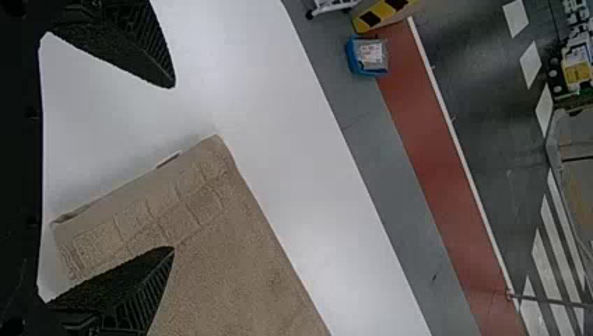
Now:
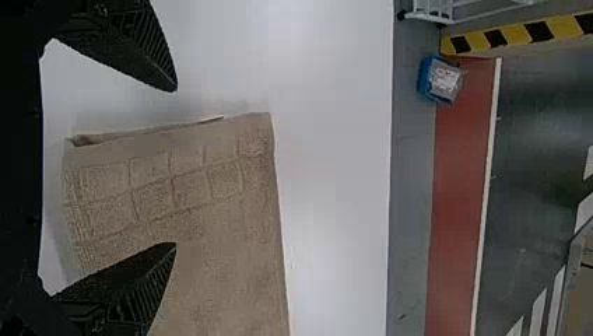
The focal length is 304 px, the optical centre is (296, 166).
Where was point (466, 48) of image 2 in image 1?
[377, 19]
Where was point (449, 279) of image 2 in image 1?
[458, 225]
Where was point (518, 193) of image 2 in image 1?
[481, 124]
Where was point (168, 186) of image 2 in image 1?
[157, 229]
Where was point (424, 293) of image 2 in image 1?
[442, 247]
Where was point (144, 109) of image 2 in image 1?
[109, 173]
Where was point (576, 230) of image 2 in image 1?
[544, 133]
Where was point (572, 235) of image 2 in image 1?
[543, 140]
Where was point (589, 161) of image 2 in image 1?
[525, 70]
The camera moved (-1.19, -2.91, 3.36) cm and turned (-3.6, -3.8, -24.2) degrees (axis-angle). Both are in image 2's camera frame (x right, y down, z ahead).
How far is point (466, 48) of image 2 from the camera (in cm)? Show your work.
Match in image 1: (377, 19)
Lens distortion: small
Corrected for the turn = (377, 19) rotated by (3.6, 3.8, 24.2) degrees = (462, 45)
Disparity in x = 462 - 466 = -4 px, too small to triangulate
Depth: about 180.4 cm
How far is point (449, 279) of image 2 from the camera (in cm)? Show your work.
Match in image 1: (458, 225)
Lens distortion: small
Corrected for the turn = (458, 225) rotated by (3.6, 3.8, 24.2) degrees = (445, 274)
Disparity in y = 274 - 279 = -5 px, too small to triangulate
Depth: about 240.9 cm
